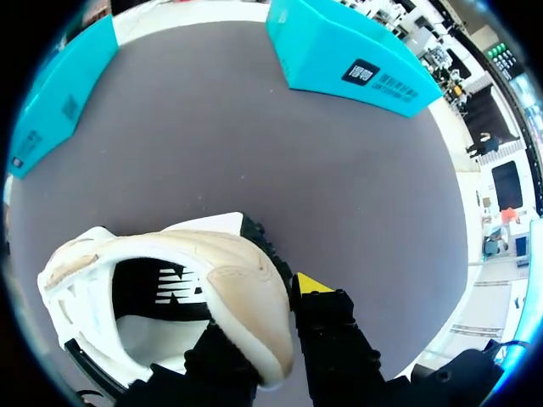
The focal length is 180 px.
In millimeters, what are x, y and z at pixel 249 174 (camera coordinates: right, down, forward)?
(-39, -40, 201)

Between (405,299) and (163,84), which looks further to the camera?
(405,299)

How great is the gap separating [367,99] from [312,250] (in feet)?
1.023

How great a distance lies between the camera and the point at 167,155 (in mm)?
175

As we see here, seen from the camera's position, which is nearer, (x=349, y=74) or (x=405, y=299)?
(x=349, y=74)

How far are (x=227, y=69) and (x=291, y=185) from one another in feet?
0.738

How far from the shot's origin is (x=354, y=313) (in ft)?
0.690

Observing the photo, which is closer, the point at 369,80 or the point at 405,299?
the point at 369,80

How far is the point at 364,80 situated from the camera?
228mm

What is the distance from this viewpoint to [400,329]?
23.3 centimetres

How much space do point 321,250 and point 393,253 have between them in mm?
142

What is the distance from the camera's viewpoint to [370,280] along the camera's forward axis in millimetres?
226

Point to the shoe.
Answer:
(162,271)

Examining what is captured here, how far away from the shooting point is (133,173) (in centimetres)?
15.8

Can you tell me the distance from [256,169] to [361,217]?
15.9 centimetres

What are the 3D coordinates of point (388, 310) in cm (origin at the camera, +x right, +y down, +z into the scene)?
(17.9, 17.4, 22.9)

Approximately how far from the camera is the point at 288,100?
0.781ft

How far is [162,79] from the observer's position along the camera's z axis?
0.183 meters
